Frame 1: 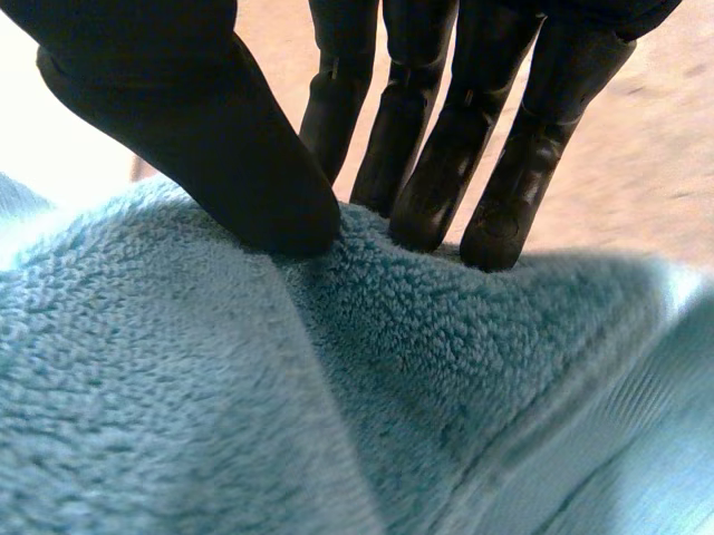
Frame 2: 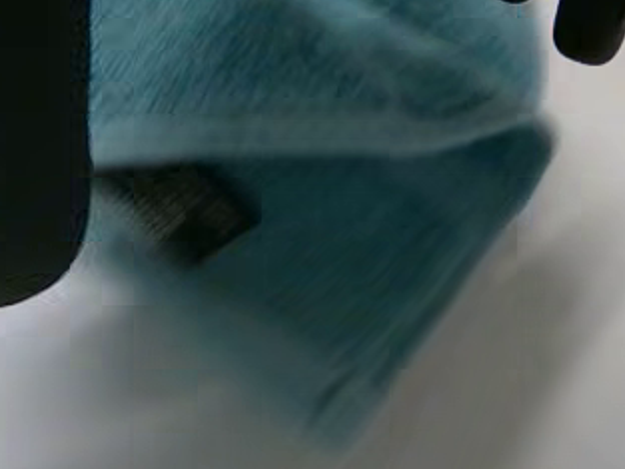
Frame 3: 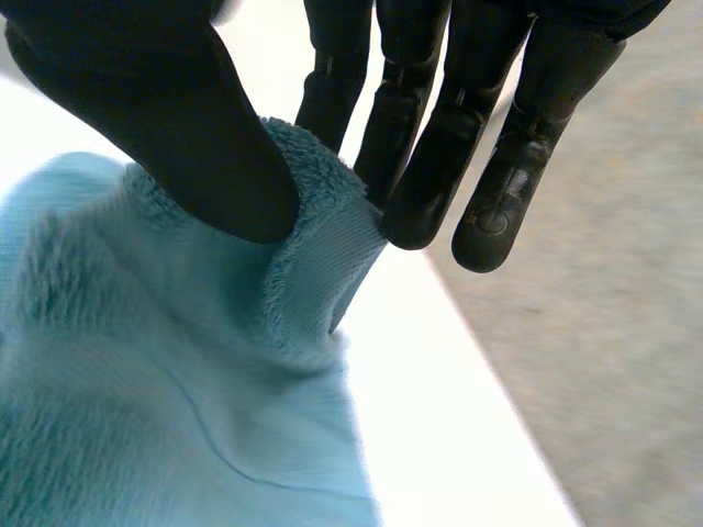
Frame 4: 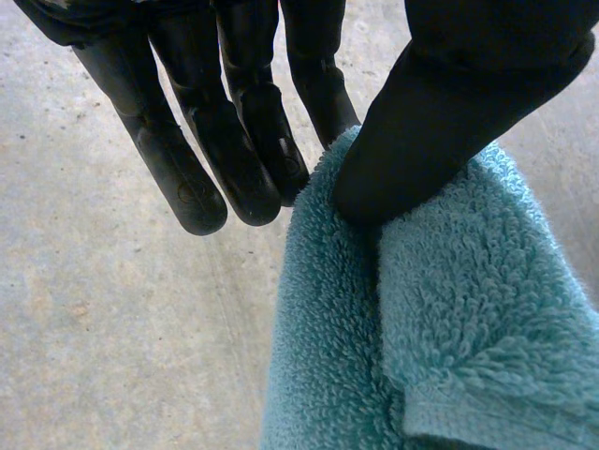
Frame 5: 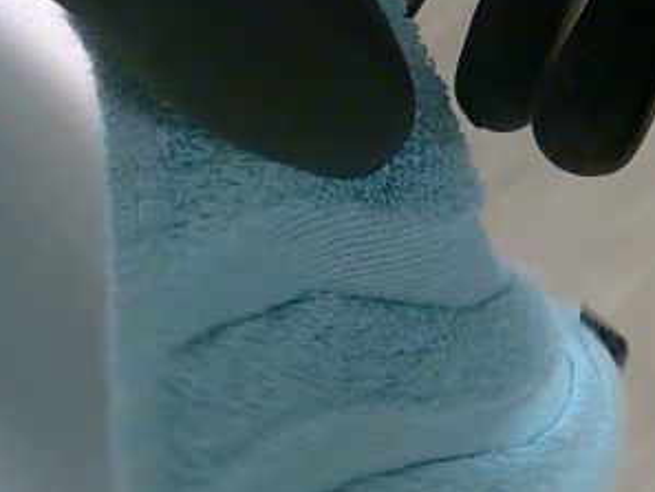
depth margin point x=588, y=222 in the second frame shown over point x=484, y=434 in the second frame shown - 6.2 cm
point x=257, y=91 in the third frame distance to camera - 64.0 cm
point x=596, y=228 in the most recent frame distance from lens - 61.5 cm
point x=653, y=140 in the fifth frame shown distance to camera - 59.3 cm
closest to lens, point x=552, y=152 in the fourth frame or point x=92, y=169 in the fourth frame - point x=92, y=169 in the fourth frame
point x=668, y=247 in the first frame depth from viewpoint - 54.9 cm
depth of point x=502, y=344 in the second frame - 30.6 cm
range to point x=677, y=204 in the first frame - 54.5 cm
